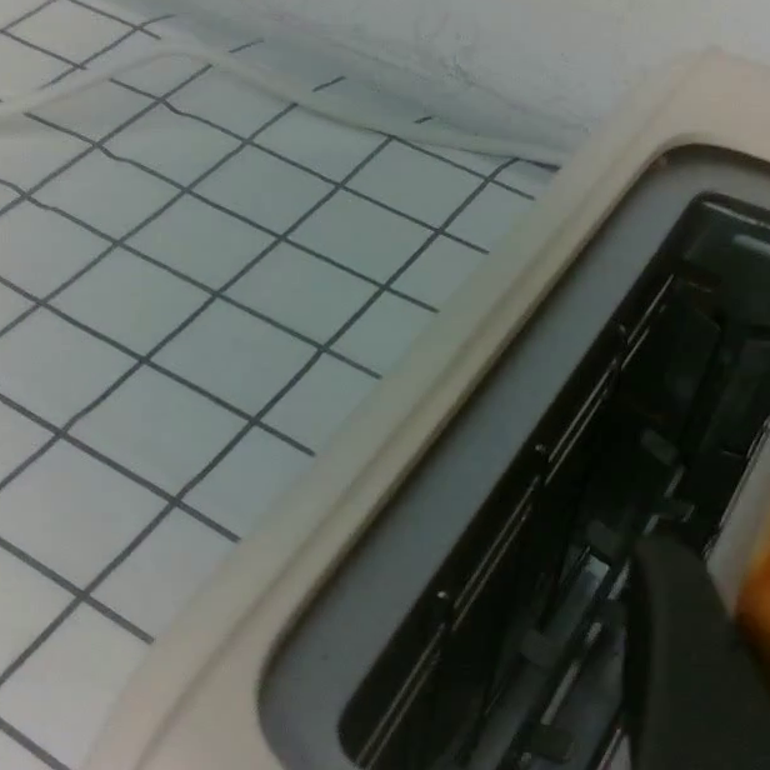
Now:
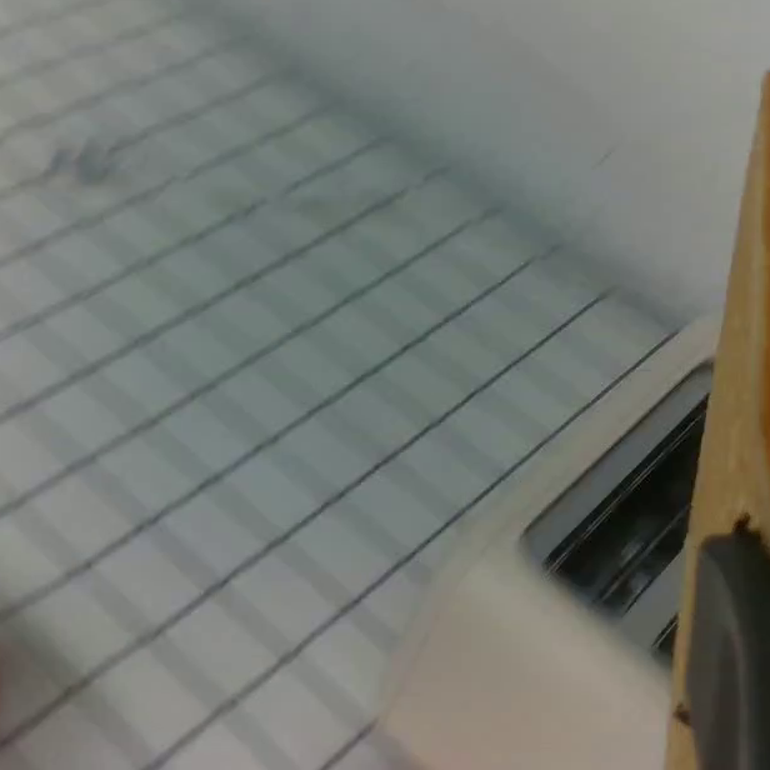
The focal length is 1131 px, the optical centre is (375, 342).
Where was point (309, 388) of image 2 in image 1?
[63, 371]
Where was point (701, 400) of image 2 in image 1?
[679, 211]
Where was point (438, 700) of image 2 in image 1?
out of view
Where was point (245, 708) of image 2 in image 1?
out of view
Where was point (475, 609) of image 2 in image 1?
out of view
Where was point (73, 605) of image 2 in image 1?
out of view
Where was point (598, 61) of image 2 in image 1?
out of view
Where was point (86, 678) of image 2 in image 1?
out of view
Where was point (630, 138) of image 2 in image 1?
out of view
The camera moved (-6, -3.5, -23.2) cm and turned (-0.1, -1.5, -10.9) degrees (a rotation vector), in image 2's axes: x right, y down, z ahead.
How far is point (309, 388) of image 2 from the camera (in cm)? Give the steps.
Match in image 1: (63, 371)
Lens distortion: small
With the camera's turn undone = (63, 371) rotated by (0.1, 1.5, 10.9) degrees = (95, 313)
Disparity in x = 95 - 309 = -214 px
Pixels from centre = 95 - 375 = -280 px
Depth = (focal length * move right - pixels from centre * move ahead) / disparity = (1131 * (-6) - (-280) * (-23.2)) / (-214) = (-6786 - 6496) / (-214) = -13282 / (-214) = 62.1 cm
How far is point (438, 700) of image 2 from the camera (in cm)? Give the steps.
Match in image 1: out of view, so can't triangulate
Depth ~ 40.6 cm
